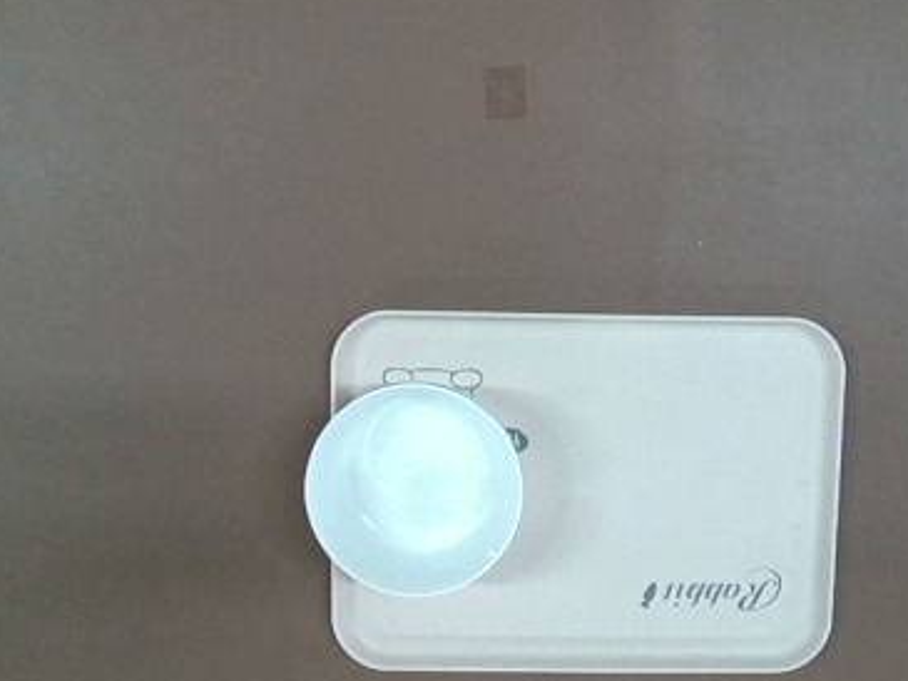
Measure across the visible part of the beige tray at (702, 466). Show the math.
Real size ≈ 22.0 cm
Edge pixels: (585, 671), (587, 315)
Size in pixels = sqrt((587 - 585)^2 + (671 - 315)^2) = 356 px
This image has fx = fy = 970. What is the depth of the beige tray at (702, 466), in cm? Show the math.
Distance from the camera = focal length * real size / size in pixels = 970 * 22.0 / 356 = 59.9 cm
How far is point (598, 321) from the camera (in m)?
0.578
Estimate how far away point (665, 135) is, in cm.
56.8
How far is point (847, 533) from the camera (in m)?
0.595
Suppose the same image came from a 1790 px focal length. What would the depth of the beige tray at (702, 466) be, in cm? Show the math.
Distance from the camera = focal length * real size / size in pixels = 1790 * 22.0 / 356 = 110.6 cm
